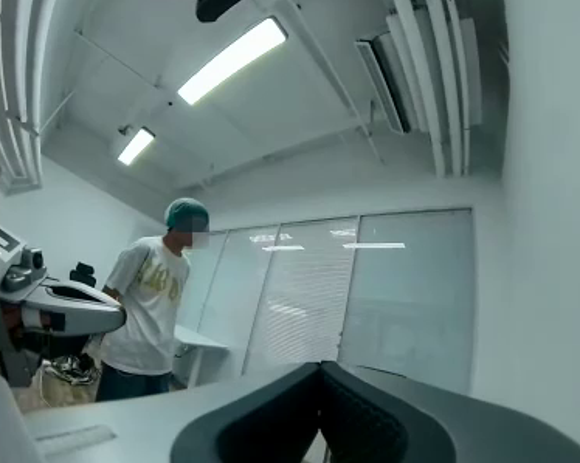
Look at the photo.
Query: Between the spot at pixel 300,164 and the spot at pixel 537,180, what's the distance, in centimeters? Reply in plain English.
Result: Straight line: 313 cm.
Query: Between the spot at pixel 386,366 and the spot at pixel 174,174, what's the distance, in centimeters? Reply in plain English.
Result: Straight line: 526 cm.
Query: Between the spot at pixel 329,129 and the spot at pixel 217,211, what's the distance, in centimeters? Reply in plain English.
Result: Straight line: 262 cm.
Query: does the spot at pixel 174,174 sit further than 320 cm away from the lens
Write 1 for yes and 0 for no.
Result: 1
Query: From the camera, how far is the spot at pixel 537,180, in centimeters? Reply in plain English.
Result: Maybe 91 cm.
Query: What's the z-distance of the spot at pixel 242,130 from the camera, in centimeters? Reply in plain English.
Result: It's roughly 345 cm from the lens.
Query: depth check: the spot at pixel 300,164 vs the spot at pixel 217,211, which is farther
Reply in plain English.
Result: The spot at pixel 217,211 is the farther one.
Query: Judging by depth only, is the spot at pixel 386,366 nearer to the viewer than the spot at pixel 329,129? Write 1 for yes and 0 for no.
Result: 1
